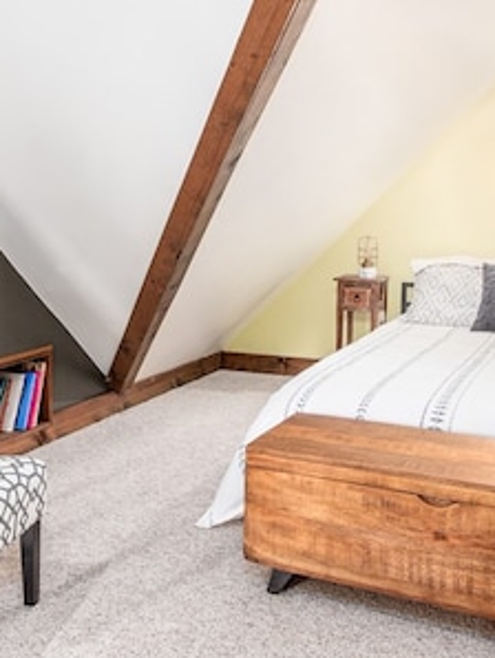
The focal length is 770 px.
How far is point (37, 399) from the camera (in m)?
3.541
